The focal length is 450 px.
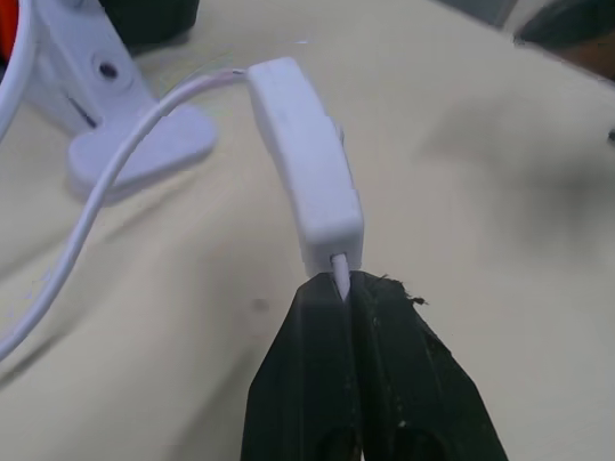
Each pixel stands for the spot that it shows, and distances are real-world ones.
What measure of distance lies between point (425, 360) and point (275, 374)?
22mm

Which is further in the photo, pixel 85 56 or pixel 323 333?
pixel 85 56

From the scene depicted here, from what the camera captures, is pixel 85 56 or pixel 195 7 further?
pixel 195 7

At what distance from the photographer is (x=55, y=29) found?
0.19 m

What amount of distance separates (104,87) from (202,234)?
0.08 m

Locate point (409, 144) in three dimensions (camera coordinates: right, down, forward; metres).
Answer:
(0.063, -0.054, 0.283)

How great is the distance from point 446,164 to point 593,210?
0.335ft

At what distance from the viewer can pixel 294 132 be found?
9.5 centimetres

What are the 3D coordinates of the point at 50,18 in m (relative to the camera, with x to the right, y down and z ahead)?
(-0.106, -0.087, 0.185)

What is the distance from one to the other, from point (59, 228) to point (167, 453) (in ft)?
0.32

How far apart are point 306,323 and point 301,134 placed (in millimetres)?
41

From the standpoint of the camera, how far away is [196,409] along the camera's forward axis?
14.1 cm

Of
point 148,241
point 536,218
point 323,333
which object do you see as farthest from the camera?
point 536,218

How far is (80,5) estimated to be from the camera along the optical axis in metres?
0.20

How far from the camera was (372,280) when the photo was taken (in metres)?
0.09

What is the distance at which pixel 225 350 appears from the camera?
0.16 m

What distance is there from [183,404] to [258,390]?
0.296 feet

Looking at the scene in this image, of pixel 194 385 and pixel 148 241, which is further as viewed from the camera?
pixel 148 241

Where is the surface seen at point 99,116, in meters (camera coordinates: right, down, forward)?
(-0.088, -0.048, 0.191)

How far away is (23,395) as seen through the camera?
130mm

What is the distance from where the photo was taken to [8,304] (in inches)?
5.80

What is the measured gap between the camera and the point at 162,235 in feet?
0.61

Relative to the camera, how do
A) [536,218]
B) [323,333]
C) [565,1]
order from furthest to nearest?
[536,218] → [565,1] → [323,333]
